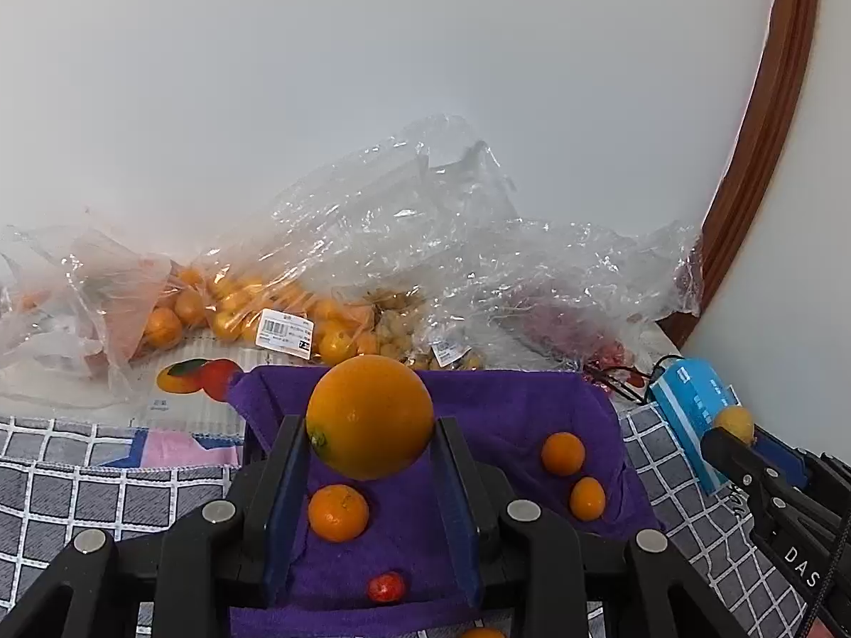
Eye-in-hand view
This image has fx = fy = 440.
### In pixel coordinates with the origin at the top-left and y increasing downward, which has the larger y value: the big orange at <370, 418> or the small red fruit at <386, 586>?
the small red fruit

### If a second camera were placed far out along the first camera's view direction, facing back at it, which object would it see as more distant, the mandarin at <338, 512> or the big orange at <370, 418>?
the big orange

